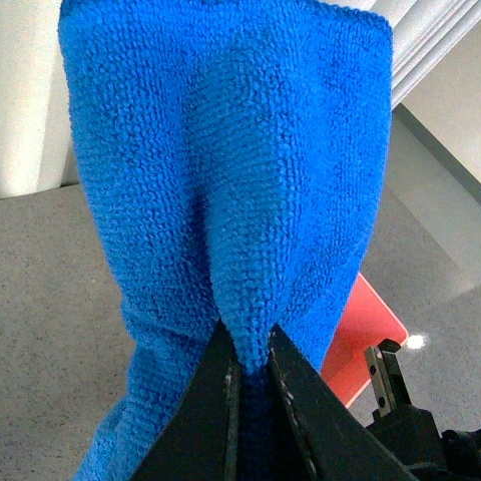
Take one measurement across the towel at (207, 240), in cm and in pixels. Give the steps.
Physical span: about 7.9 cm
Edges: (102, 240), (368, 240)
Apparent span = 368 - 102 = 266 px
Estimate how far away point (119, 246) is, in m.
0.102
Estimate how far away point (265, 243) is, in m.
0.087
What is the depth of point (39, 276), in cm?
51.4
